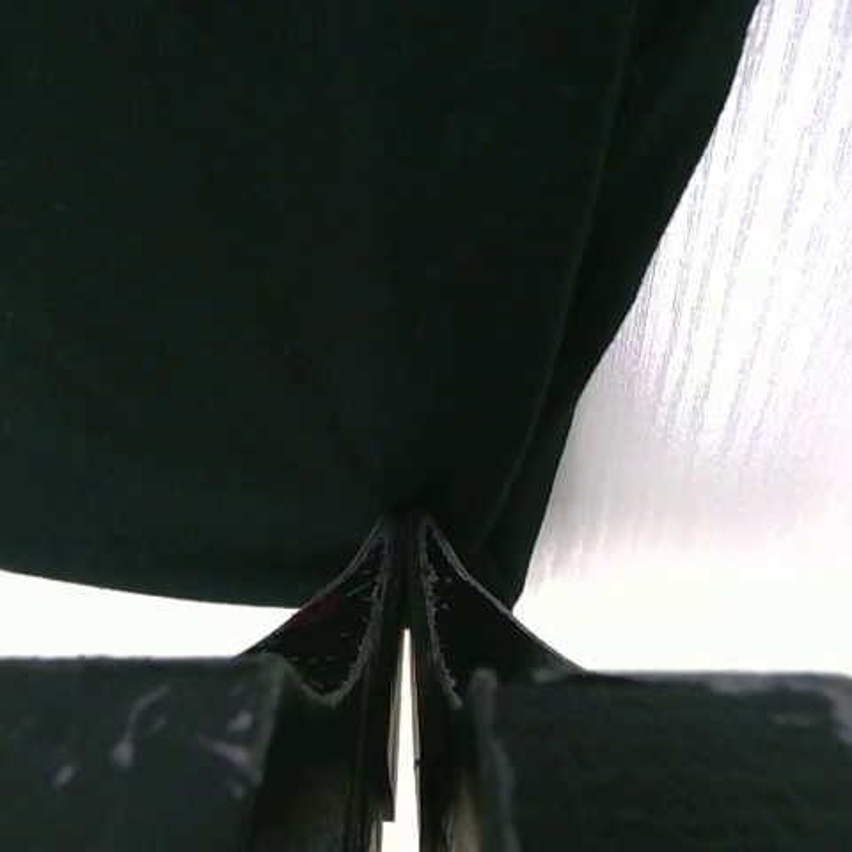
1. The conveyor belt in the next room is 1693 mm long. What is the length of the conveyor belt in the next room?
1693 mm
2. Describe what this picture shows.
A gripper's two dark, scuffed fingers meet at the lower edge of a piece of very dark fabric, with a bright, whitish background behind it.
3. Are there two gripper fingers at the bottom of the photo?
Yes, there are two.
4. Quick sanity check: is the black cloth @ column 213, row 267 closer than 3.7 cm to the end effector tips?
no
